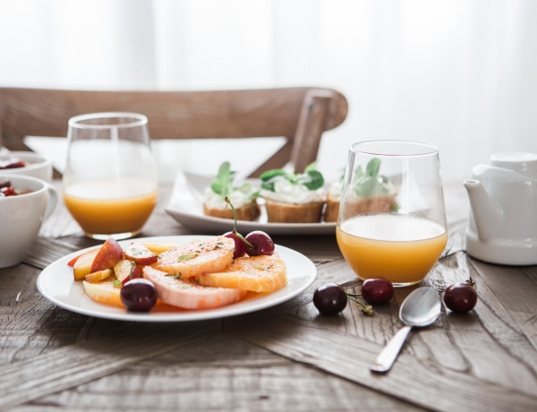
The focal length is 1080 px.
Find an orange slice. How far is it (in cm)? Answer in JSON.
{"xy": [250, 274], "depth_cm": 77.4}
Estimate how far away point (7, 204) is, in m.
0.892
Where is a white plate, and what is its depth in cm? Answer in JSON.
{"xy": [80, 303], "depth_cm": 76.1}
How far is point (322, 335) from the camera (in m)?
0.740
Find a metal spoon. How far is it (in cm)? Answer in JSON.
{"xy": [411, 317], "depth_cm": 76.0}
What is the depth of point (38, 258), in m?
0.937
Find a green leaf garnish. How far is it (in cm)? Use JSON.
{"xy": [294, 178], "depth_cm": 102.4}
